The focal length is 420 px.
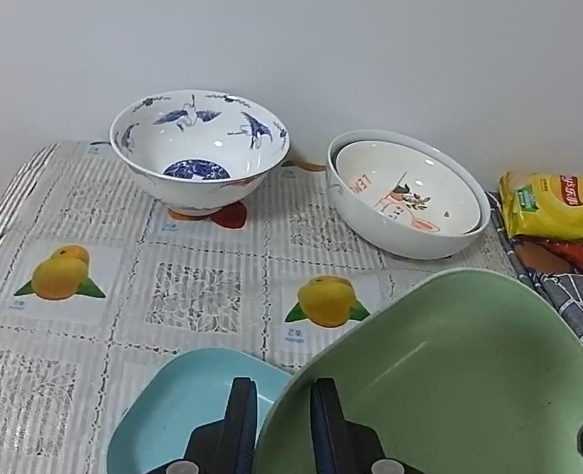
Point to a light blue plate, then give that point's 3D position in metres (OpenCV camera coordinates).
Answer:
(172, 418), at (-0.084, 0.126, 0.265)

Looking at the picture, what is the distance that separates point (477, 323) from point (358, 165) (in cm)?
38.0

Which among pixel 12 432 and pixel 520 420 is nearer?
pixel 520 420

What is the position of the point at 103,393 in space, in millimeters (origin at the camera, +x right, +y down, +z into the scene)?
(-142, 115, 276)

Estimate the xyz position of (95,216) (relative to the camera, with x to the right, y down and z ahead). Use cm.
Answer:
(-20.4, -2.5, 40.5)

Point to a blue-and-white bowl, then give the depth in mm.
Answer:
(199,153), 481 mm

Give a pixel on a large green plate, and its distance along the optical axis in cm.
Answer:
[465, 411], 14.0 cm

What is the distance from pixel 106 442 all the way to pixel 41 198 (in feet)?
0.948

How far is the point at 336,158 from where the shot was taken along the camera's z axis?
465mm

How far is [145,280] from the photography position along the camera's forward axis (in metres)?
0.360

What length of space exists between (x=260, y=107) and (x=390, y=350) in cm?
38.4

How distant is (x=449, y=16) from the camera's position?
430 mm

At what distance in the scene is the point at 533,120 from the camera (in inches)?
20.56

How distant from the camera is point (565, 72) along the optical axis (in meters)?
0.467

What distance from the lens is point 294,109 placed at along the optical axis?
50.9cm

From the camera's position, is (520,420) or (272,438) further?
(520,420)

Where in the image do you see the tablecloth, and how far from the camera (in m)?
[29, 398], 0.256 m

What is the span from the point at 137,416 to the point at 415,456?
7.80 inches

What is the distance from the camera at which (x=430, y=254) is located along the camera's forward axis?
0.419 m

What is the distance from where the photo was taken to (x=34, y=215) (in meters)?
0.388

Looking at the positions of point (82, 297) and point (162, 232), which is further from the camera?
point (162, 232)
